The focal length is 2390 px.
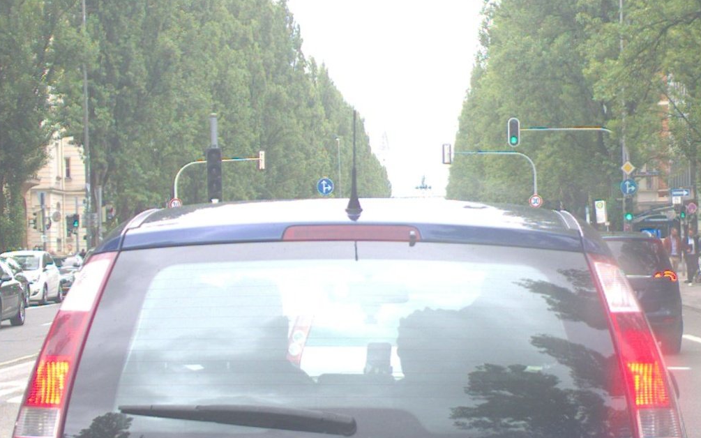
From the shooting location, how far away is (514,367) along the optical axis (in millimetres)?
5521

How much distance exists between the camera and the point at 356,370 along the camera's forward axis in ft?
17.0

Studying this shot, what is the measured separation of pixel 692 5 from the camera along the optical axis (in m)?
73.0

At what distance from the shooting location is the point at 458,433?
17.7 feet

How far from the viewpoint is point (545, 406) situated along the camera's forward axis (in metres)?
5.42

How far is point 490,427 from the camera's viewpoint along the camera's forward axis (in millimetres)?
5373

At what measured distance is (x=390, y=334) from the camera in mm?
7318
